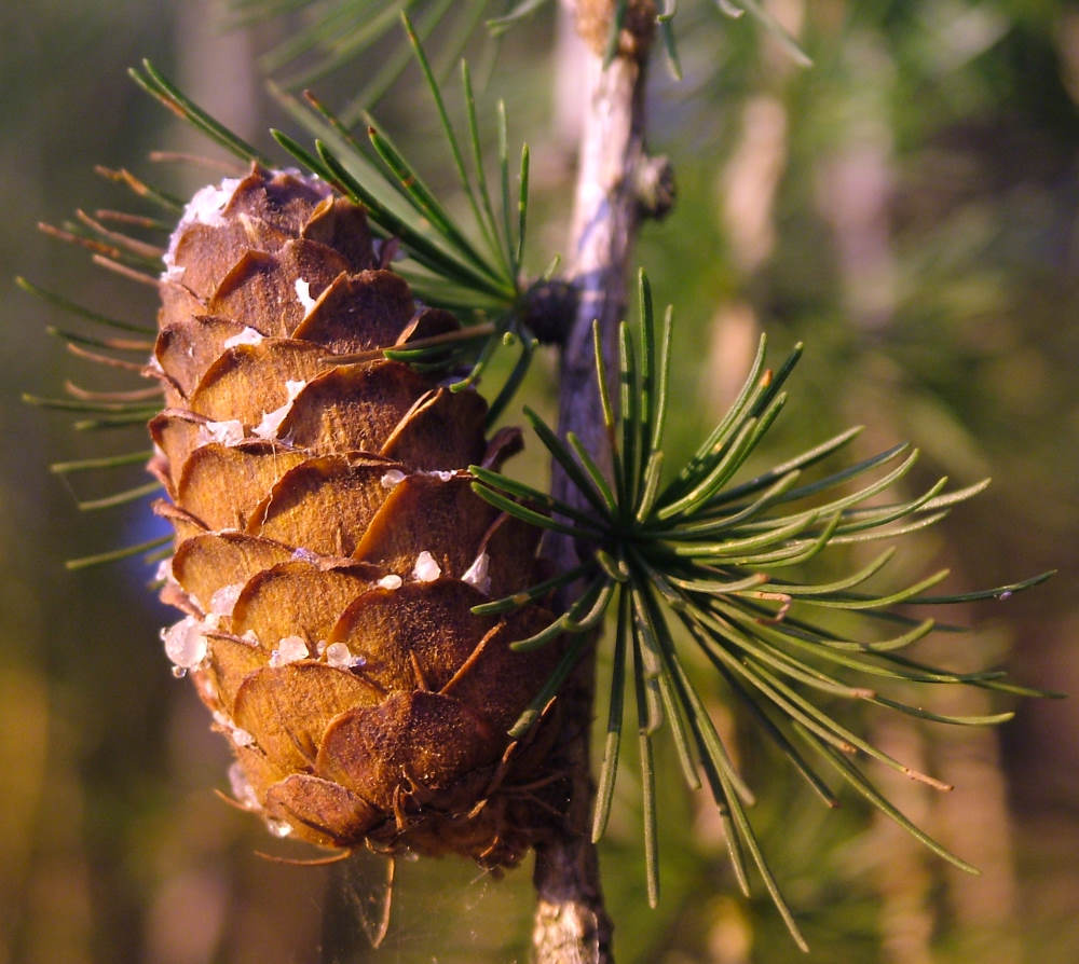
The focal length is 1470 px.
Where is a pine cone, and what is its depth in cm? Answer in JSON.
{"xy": [339, 538], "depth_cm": 6.7}
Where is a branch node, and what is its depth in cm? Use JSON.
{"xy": [655, 188], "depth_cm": 8.3}
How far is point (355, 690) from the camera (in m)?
0.066
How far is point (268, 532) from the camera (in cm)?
6.7
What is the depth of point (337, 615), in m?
0.066
